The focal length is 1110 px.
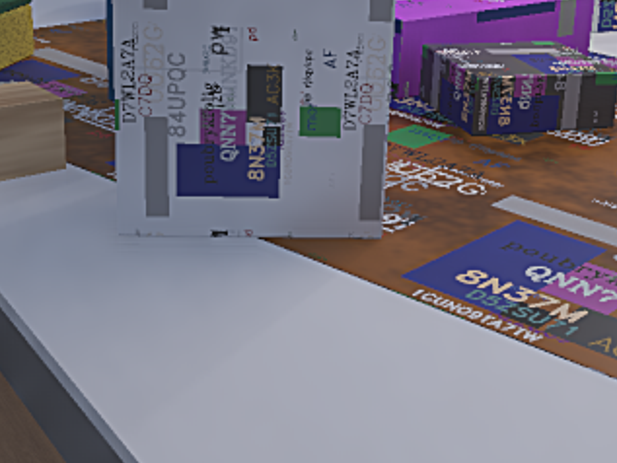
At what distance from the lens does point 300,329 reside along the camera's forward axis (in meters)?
0.365

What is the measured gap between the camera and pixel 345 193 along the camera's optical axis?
0.423m

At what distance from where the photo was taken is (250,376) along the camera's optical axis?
1.108 ft

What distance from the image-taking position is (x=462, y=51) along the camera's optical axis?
59.1cm

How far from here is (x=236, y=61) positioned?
40.4 cm

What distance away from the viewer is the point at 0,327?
385mm

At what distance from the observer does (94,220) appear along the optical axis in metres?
0.444

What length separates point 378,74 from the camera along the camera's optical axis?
1.331ft

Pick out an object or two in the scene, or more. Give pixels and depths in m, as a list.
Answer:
- box [518, 88]: 0.552 m

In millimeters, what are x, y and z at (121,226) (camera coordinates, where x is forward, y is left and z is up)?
(428, 66, 2)

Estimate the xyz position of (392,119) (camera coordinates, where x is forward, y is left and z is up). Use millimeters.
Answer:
(577, -43, 58)
